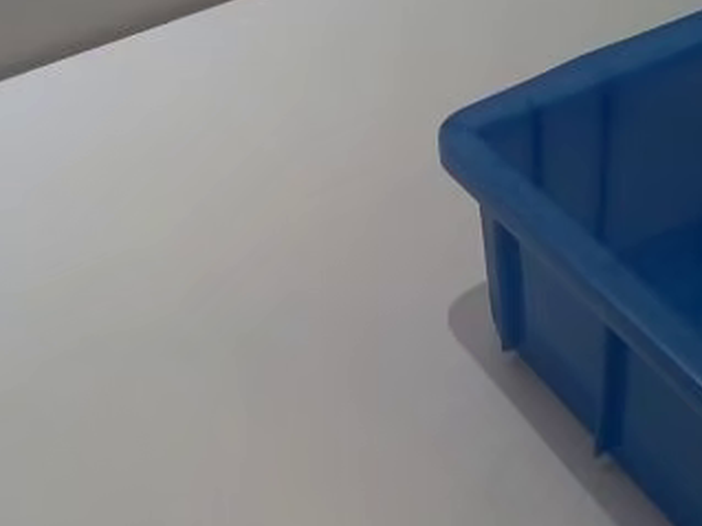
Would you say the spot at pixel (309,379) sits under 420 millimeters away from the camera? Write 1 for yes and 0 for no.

1

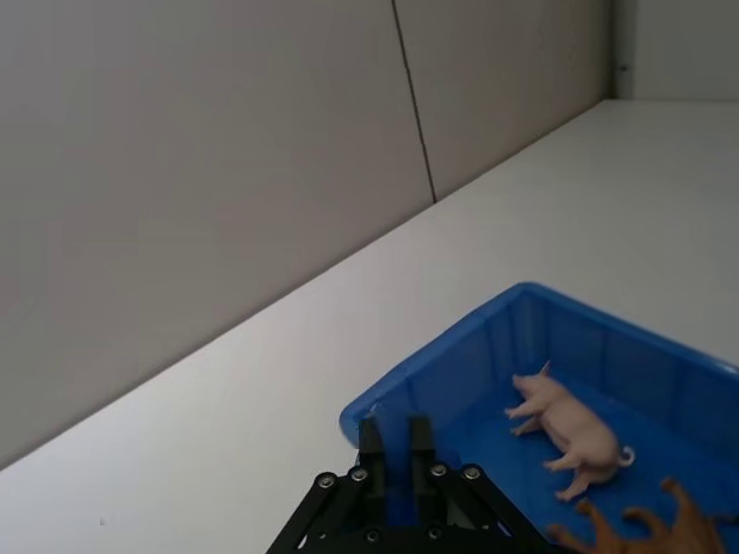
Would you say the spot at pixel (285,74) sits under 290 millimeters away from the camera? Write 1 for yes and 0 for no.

0

